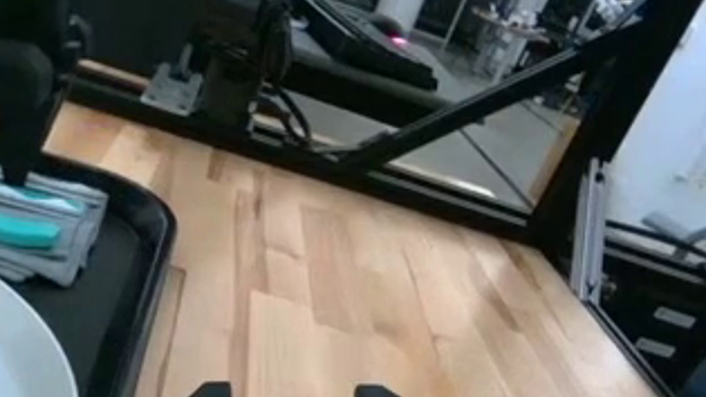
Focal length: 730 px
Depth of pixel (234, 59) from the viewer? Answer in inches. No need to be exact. about 29 inches
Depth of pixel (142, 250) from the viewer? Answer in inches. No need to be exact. about 18 inches
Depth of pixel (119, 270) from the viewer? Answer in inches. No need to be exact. about 17 inches
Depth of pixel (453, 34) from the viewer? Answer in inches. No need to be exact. about 182 inches
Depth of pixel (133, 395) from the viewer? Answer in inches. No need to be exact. about 12 inches
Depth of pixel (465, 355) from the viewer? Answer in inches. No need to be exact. about 21 inches
